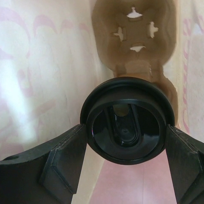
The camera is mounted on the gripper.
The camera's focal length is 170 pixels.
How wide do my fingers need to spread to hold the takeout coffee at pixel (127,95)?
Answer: 7.2 centimeters
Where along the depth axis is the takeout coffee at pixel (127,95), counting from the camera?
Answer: 13.2 centimeters
